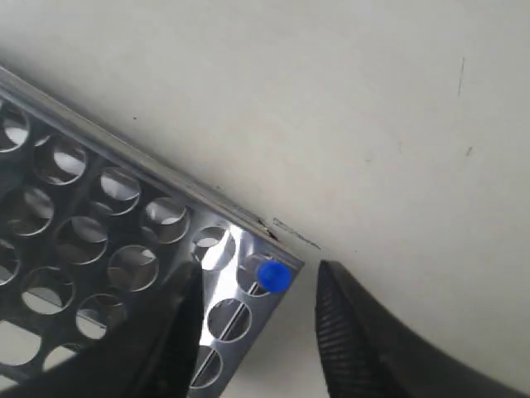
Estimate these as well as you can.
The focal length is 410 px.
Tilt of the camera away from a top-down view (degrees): 15
